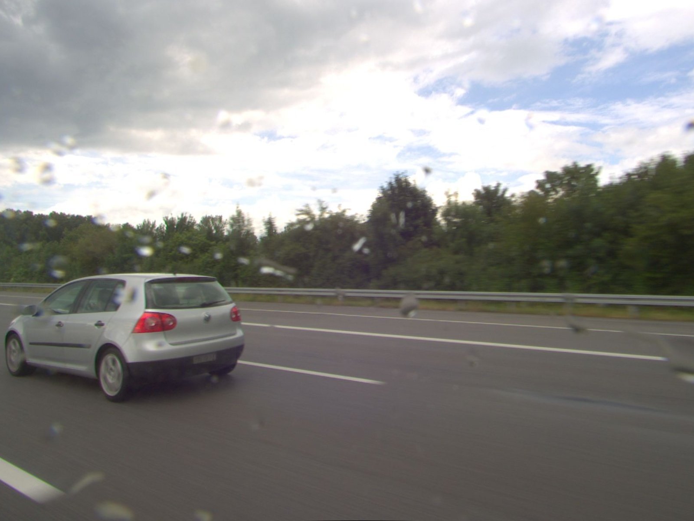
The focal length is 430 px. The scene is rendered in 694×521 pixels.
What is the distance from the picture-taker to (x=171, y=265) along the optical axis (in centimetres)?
4293

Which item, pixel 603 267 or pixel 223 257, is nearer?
pixel 603 267

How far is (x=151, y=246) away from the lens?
166 feet

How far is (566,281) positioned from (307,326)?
18678mm

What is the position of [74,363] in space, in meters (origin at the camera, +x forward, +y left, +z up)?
(5.60, 3.53, -1.28)

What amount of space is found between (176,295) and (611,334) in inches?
397

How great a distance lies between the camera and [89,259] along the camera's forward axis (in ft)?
165

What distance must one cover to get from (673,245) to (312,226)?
23874 mm

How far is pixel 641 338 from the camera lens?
9498 mm

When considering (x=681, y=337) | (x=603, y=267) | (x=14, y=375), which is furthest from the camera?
(x=603, y=267)

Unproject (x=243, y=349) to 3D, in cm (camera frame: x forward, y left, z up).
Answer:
(463, 111, -93)

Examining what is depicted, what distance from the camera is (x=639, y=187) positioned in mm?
22919

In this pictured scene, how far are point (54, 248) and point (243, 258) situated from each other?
36635 mm

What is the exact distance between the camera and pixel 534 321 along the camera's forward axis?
13179 mm

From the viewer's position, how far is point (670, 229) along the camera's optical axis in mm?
19833

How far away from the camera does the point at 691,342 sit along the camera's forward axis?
9.01m

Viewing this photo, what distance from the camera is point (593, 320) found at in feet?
44.4

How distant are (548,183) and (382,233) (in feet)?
50.1

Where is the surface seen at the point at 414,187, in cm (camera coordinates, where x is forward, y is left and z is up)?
(4108, -653, 674)

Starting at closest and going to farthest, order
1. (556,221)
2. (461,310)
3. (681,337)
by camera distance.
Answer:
(681,337) → (461,310) → (556,221)

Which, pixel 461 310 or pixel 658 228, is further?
pixel 658 228

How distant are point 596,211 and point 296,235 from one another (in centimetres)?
2075
